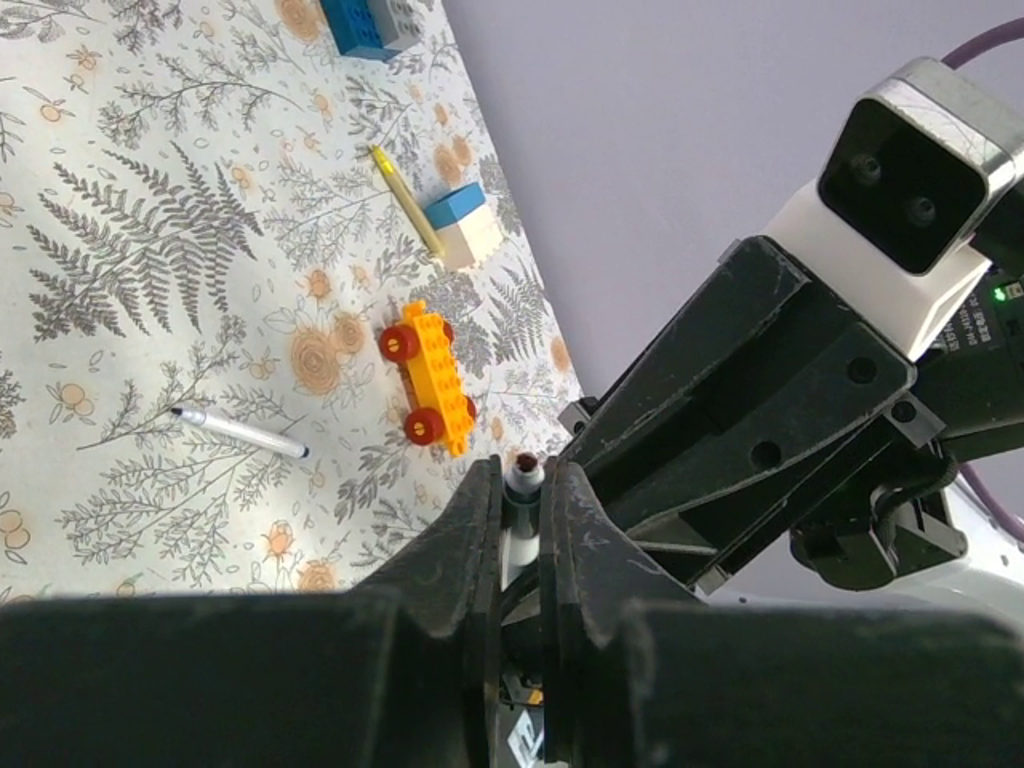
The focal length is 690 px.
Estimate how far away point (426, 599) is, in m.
0.07
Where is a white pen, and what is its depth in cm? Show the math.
Location: (210, 423)
Opposite edges: (171, 409), (308, 453)
Span in pixels = √((308 - 171)² + (453 - 409)²) = 144 px
Real span ≈ 8.3 cm
Distance from the camera = focal length · real span / span in pixels = 690 · 8.3 / 144 = 39.8 cm
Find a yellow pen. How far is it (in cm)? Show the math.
Location: (394, 180)
Opposite edges: (372, 146), (441, 255)
Span in pixels = √((441 - 372)² + (255 - 146)²) = 129 px
Real span ≈ 10.2 cm
Distance from the camera = focal length · real span / span in pixels = 690 · 10.2 / 129 = 54.6 cm
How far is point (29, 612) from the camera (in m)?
0.03
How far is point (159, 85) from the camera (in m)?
0.39
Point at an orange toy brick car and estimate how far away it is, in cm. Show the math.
Location: (412, 343)
Opposite edges: (406, 307), (451, 454)
Span in pixels = √((451 - 406)² + (454 - 307)²) = 154 px
Real span ≈ 11.5 cm
Distance from the camera = focal length · real span / span in pixels = 690 · 11.5 / 154 = 51.5 cm
